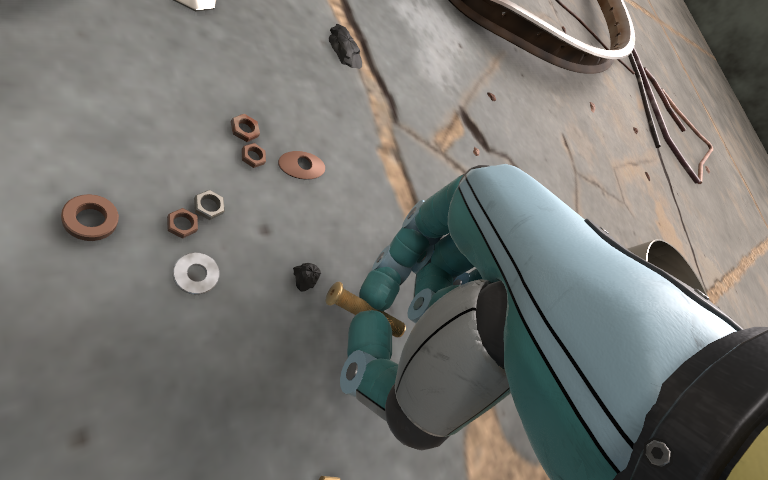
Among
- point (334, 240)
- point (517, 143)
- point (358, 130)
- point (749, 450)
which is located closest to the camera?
point (749, 450)

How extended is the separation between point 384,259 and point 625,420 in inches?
4.98

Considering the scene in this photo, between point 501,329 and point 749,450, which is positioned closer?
point 749,450

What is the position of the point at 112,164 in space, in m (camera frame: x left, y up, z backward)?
(0.108, 0.030, -0.161)

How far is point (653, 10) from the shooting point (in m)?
1.025

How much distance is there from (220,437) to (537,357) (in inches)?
4.96

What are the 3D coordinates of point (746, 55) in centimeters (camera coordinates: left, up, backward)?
(-122.9, 62.6, -137.2)

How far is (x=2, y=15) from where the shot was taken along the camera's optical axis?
0.156 meters

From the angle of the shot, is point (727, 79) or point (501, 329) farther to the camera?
point (727, 79)

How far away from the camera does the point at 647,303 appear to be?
2.85 inches

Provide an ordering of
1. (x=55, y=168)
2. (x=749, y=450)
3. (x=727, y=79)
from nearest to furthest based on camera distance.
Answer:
(x=749, y=450)
(x=55, y=168)
(x=727, y=79)

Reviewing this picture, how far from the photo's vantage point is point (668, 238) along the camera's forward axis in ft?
1.665

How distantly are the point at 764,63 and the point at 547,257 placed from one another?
1848 millimetres

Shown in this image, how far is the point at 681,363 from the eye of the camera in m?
0.066

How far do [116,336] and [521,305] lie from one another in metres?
0.137

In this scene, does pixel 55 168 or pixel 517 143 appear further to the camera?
pixel 517 143

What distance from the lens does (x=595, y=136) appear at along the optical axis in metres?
0.482

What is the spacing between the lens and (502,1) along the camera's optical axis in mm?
370

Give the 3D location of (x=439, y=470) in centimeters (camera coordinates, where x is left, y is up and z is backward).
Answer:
(-2.7, -11.4, -19.9)

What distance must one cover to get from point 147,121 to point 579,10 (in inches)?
26.82

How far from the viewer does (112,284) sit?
0.147m

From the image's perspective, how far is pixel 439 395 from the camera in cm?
10.4
